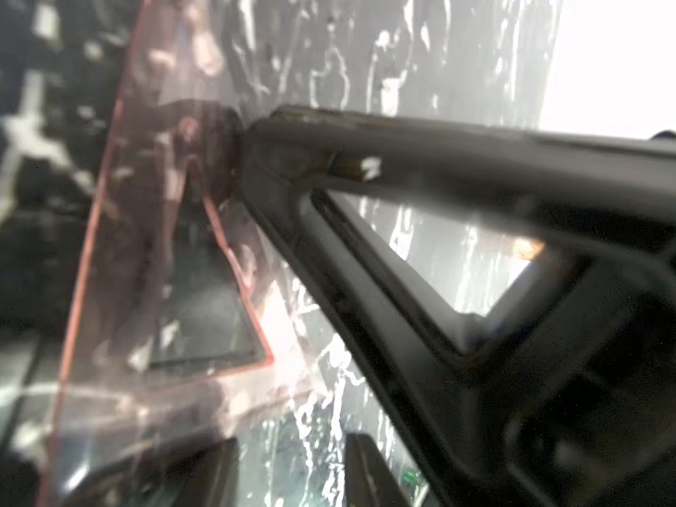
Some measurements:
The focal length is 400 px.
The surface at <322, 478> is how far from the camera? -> approx. 14.8 centimeters
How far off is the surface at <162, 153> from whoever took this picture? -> approx. 6.2 centimeters
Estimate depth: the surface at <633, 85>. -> approx. 47.5 centimeters
